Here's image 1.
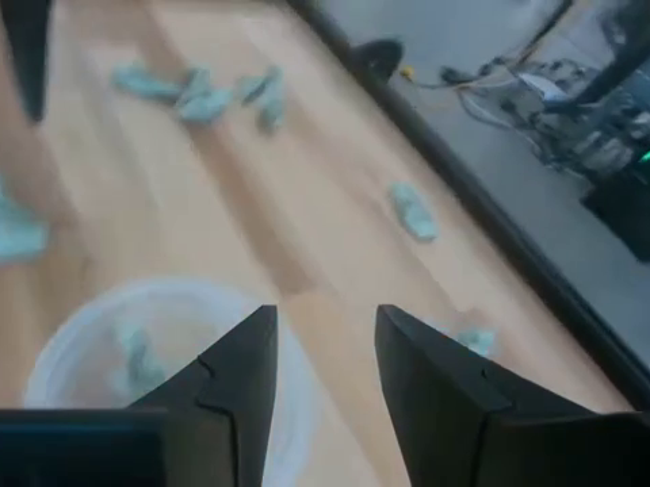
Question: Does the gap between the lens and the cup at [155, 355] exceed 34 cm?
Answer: no

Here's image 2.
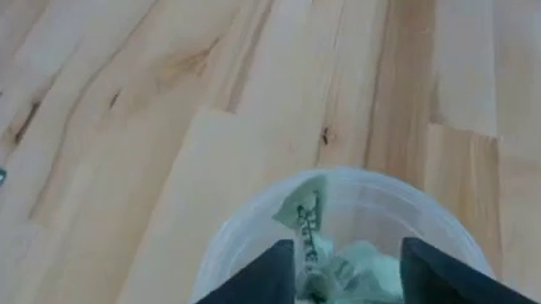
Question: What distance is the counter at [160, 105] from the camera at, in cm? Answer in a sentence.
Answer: The camera's distance to the counter at [160, 105] comes out to 23.9 cm.

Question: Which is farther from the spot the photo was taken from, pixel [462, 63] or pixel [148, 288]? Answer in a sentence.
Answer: Of the pair pixel [462, 63] and pixel [148, 288], the one farther out is pixel [462, 63].

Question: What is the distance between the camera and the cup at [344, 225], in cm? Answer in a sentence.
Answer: From the lens, the cup at [344, 225] is about 17.2 cm away.

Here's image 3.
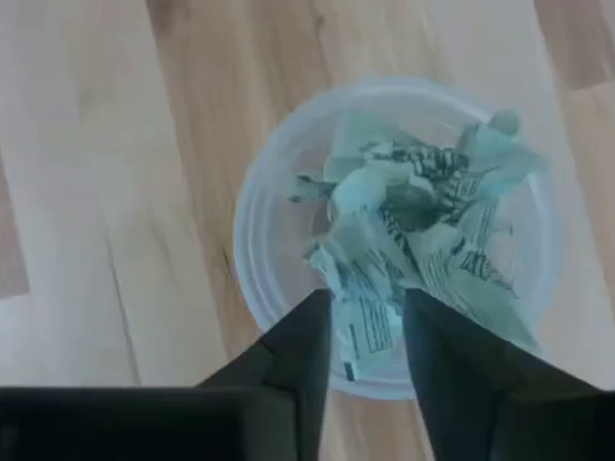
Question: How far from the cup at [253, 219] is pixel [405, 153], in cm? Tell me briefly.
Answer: Straight-line distance, pixel [405, 153] to the cup at [253, 219]: 5.6 cm.

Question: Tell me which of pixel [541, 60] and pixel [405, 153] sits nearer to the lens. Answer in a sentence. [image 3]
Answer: From the camera's viewpoint, the closer of pixel [541, 60] and pixel [405, 153] is pixel [405, 153].

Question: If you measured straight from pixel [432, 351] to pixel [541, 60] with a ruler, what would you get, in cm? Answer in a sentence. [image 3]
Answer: The straight-line distance between pixel [432, 351] and pixel [541, 60] is 16.4 cm.

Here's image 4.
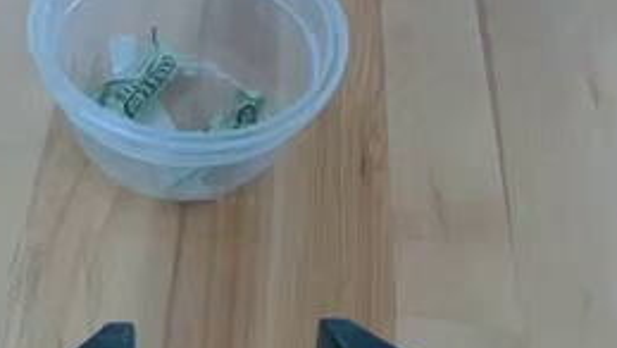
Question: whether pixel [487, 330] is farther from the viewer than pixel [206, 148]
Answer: yes

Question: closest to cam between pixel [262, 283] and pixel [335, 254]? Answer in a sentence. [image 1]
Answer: Comparing how far pixel [262, 283] and pixel [335, 254] are from the camera, the nearer is pixel [262, 283].

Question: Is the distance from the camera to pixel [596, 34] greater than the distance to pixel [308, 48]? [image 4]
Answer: yes

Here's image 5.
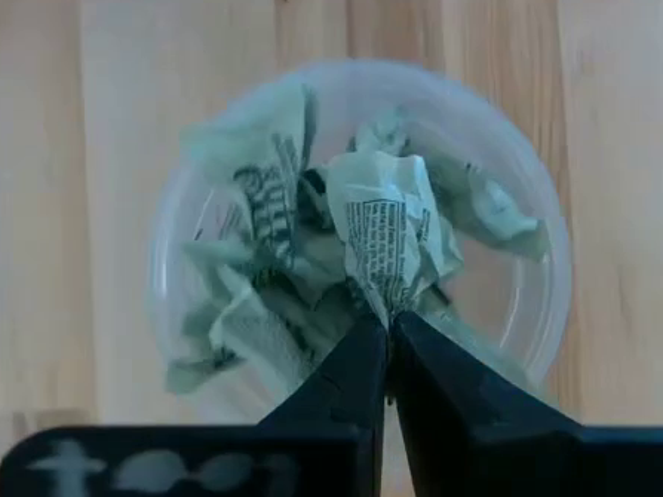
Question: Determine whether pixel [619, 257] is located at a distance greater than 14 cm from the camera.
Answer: yes

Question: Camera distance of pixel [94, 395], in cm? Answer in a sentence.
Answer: Measured from the camera, pixel [94, 395] is 17.2 cm away.

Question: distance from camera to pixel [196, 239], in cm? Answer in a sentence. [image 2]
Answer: The depth of pixel [196, 239] is 19.8 cm.

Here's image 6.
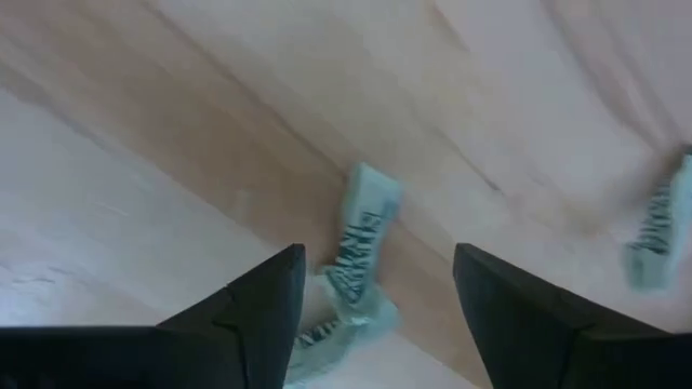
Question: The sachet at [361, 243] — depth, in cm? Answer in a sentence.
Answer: The z-distance from the camera to the sachet at [361, 243] is 11.8 cm.

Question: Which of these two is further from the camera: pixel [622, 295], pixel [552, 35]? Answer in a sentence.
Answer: Between pixel [622, 295] and pixel [552, 35], the one lying at greater depth is pixel [622, 295].

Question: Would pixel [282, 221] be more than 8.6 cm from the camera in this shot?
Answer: yes

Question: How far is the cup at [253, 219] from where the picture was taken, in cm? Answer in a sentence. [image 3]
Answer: The estimated depth of the cup at [253, 219] from the camera is 14.3 cm.

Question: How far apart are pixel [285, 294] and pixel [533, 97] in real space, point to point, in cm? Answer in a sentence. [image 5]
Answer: A straight line from pixel [285, 294] to pixel [533, 97] would be 12.4 cm long.

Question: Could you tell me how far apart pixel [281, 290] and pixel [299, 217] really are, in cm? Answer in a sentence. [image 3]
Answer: The real-world distance between pixel [281, 290] and pixel [299, 217] is approximately 3.0 cm.

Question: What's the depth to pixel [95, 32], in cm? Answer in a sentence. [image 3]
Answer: Pixel [95, 32] appears at a camera distance of 20.5 cm.

